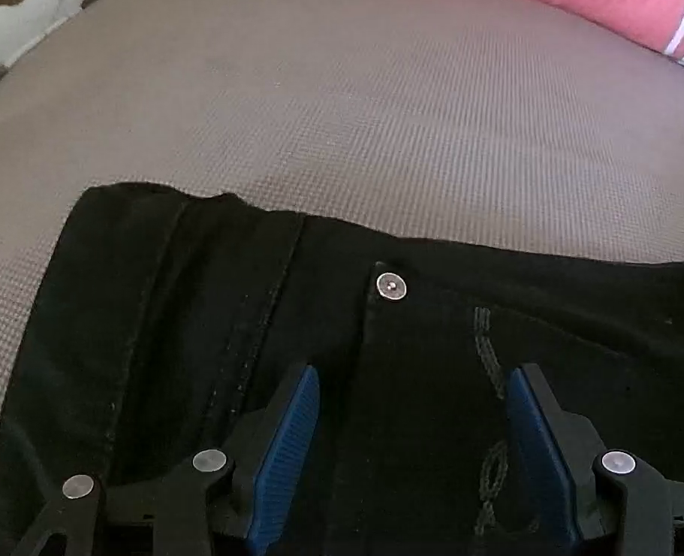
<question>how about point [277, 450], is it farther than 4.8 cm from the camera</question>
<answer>yes</answer>
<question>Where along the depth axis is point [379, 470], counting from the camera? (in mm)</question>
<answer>Maybe 123 mm.</answer>
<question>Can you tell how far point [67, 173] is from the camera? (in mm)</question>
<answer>Roughly 203 mm.</answer>
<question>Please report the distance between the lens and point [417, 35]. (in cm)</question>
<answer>Close to 30.4 cm.</answer>
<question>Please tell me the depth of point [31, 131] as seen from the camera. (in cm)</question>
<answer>21.9 cm, roughly.</answer>
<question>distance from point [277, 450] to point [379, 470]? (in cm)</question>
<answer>approx 4.6 cm</answer>
